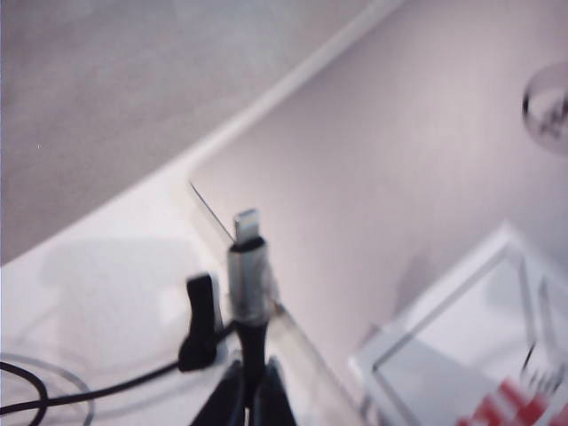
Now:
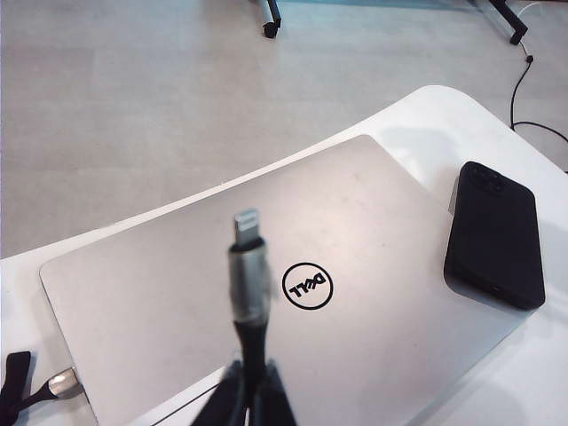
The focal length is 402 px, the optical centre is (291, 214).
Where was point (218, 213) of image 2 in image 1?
[383, 52]
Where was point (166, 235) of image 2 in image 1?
[322, 101]
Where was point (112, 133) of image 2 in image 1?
[211, 63]
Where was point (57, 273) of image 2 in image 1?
[209, 179]
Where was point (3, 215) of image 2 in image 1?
[145, 169]
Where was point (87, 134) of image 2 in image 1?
[190, 71]
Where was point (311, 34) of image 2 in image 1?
out of view
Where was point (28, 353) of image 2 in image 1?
[208, 278]
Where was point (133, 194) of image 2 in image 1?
hidden
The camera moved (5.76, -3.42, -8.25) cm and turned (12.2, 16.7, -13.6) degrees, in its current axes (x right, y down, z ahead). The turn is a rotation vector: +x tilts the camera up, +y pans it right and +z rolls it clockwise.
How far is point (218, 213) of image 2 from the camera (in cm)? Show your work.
Match in image 1: (383, 52)
Lens distortion: small
With the camera's turn undone = (383, 52) rotated by (-12.2, -16.7, 13.6) degrees = (286, 158)
Disparity in x = 286 - 218 = 68 px
Pixels from centre = 286 - 291 = -5 px
Depth = (focal length * move right - pixels from centre * move ahead) / disparity = (402 * 5.76 - (-5) * (-8.25)) / 68 = (2315.52 - 41.25) / 68 = 2274.27 / 68 = 33.4 cm
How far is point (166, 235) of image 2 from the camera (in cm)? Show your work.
Match in image 1: (322, 101)
Lens distortion: small
With the camera's turn undone = (322, 101) rotated by (-12.2, -16.7, 13.6) degrees = (220, 185)
Disparity in x = 220 - 166 = 54 px
Pixels from centre = 220 - 291 = -71 px
Depth = (focal length * move right - pixels from centre * move ahead) / disparity = (402 * 5.76 - (-71) * (-8.25)) / 54 = (2315.52 - 585.75) / 54 = 1729.77 / 54 = 32.0 cm
